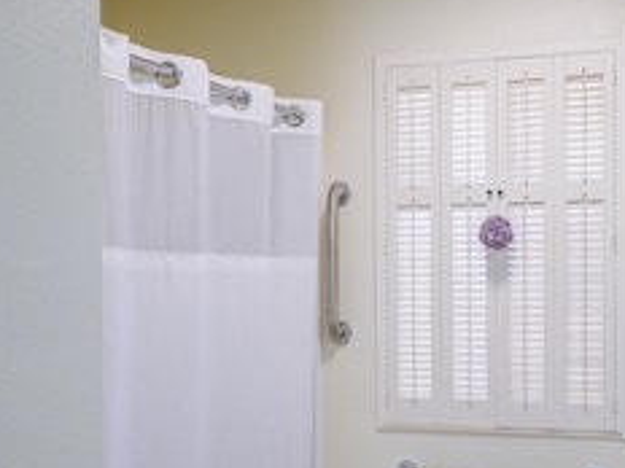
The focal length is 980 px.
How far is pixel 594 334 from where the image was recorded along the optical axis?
280cm

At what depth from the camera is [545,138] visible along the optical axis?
2904 mm

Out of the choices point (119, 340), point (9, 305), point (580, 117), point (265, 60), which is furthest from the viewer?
point (265, 60)

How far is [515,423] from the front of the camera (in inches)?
114

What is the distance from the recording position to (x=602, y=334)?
2.79 meters

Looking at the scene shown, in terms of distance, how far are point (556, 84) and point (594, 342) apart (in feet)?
2.54

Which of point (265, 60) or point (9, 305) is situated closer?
point (9, 305)

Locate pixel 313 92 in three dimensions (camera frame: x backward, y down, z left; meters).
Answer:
(-3.29, -0.45, -0.02)

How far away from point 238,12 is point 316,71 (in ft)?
1.16

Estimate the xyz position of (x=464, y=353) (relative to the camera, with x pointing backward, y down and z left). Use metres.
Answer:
(-2.97, 0.37, -0.46)

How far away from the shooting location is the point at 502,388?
114 inches

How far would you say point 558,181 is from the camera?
2.87 metres

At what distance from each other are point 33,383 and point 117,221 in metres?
1.07

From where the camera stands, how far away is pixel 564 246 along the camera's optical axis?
2851 millimetres

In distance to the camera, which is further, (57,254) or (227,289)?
(227,289)

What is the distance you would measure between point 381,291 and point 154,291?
2.71 ft

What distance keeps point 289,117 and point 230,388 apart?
850 millimetres

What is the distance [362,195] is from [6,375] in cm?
191

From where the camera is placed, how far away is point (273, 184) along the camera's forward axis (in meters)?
3.04

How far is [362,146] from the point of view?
3195 mm

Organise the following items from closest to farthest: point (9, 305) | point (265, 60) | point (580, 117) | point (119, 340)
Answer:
point (9, 305) → point (119, 340) → point (580, 117) → point (265, 60)

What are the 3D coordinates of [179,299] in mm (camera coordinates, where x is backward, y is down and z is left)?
(-2615, 175, 331)

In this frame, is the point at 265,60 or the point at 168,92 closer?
the point at 168,92
